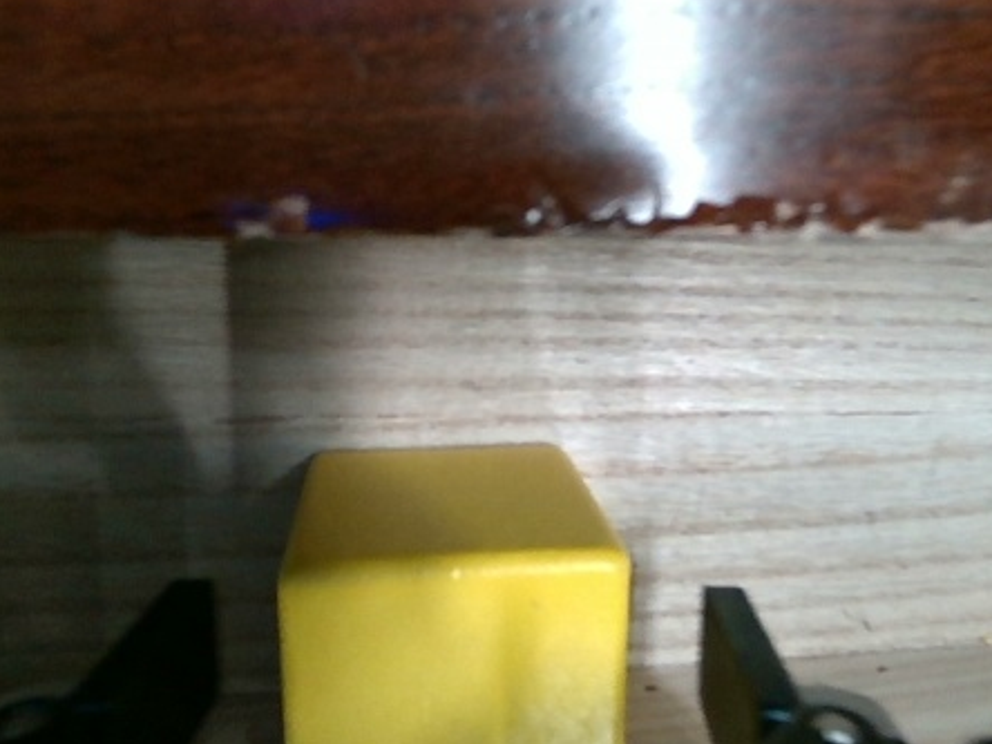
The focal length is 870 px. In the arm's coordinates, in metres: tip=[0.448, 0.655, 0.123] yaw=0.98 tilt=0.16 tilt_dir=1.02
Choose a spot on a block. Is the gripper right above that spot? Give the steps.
Block: pixel (456, 582)
Where the gripper would land: (466, 610)
Error right in the picture ~ -0.005 m
Error up in the picture ~ 0.024 m
Picture right, in the arm's axes = (cos(yaw), sin(yaw)) = (cos(0.98), sin(0.98)) = (0.557, 0.830)
Picture up, in the arm's axes = (-sin(yaw), cos(yaw)) = (-0.830, 0.557)
Move = error right * picture right + error up * picture up = -0.005 * (0.557, 0.830) + 0.024 * (-0.830, 0.557) = (-0.023, 0.009) m
Goal = tip + move = (0.448, 0.655) + (-0.023, 0.009) = (0.425, 0.664) m
Length of the move = sqrt((-0.023)**2 + 0.009**2) = 0.025 m
Lined up (within 0.02 m)? 0.025 >= 0.02, so no
